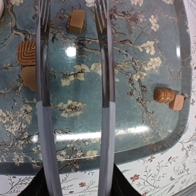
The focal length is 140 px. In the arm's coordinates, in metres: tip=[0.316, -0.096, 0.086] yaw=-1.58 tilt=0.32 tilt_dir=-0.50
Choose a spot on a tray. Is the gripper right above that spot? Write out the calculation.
Tray: pixel (178, 135)
Spot straight below the gripper: (70, 128)
Error right in the image ≈ 0.181 m
Error up in the image ≈ -0.030 m
Image right, in the arm's axes = (cos(yaw), sin(yaw)) = (cos(-1.58), sin(-1.58)) = (-0.009, -1.000)
Image up, in the arm's axes = (-sin(yaw), cos(yaw)) = (1.000, -0.009)
Move = error right × image right + error up × image up = 0.181 × (-0.009, -1.000) + (-0.030) × (1.000, -0.009) = (-0.032, -0.181) m
Goal = tip + move = (0.316, -0.096) + (-0.032, -0.181) = (0.284, -0.277) m
Length of the move = √((-0.032)² + (-0.181)²) = 0.184 m
Lined up (within 0.02 m)? 0.184 ≥ 0.02, so no
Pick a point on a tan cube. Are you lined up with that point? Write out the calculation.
Tan cube: pixel (77, 21)
Spot straight below the gripper: (70, 128)
Error right in the image ≈ 0.006 m
Error up in the image ≈ 0.119 m
Image right, in the arm's axes = (cos(yaw), sin(yaw)) = (cos(-1.58), sin(-1.58)) = (-0.009, -1.000)
Image up, in the arm's axes = (-sin(yaw), cos(yaw)) = (1.000, -0.009)
Move = error right × image right + error up × image up = 0.006 × (-0.009, -1.000) + 0.119 × (1.000, -0.009) = (0.119, -0.007) m
Goal = tip + move = (0.316, -0.096) + (0.119, -0.007) = (0.435, -0.103) m
Length of the move = √(0.119² + (-0.007)²) = 0.119 m
Lined up (within 0.02 m)? 0.119 ≥ 0.02, so no
